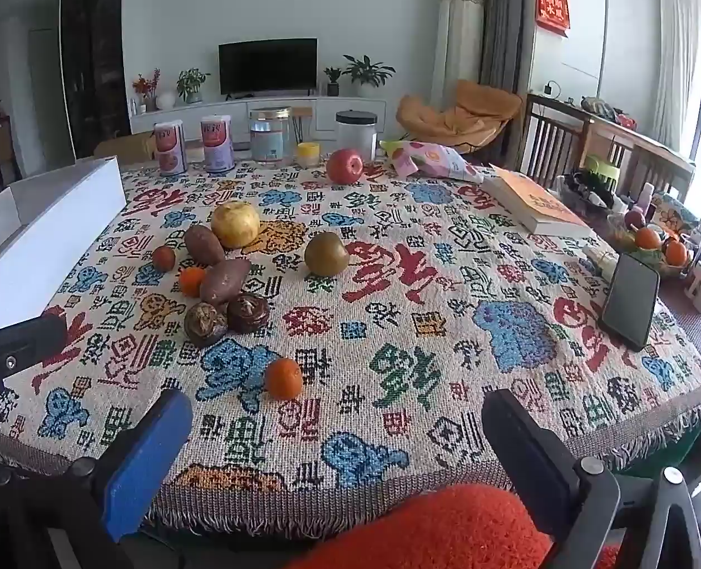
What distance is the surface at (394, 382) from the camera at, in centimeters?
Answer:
~27.6 cm.
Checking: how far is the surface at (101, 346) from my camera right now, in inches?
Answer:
~11.0 in.
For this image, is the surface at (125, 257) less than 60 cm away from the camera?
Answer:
Yes.
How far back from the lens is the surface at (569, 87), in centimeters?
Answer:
~197.6 cm.
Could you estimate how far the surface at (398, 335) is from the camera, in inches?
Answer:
~12.7 in.
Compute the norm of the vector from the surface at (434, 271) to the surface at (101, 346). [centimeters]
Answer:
~38.7 cm.
